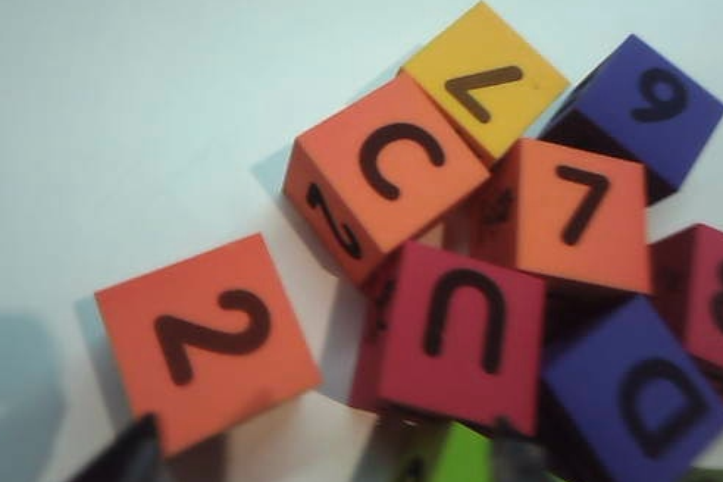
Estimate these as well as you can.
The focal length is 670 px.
How far the fingers are from the orange block at (204, 332)? Report lengths in centimetres. A rough figure will do. Tell me briefly.

The orange block at (204, 332) sits 11cm from the gripper's fingertips.

